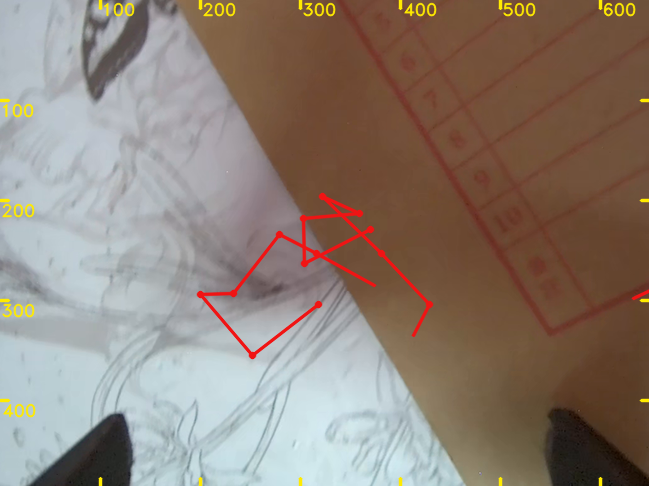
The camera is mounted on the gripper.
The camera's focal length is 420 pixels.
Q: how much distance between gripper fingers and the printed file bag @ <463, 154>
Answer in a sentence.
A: I'd put it at 6.6 cm.
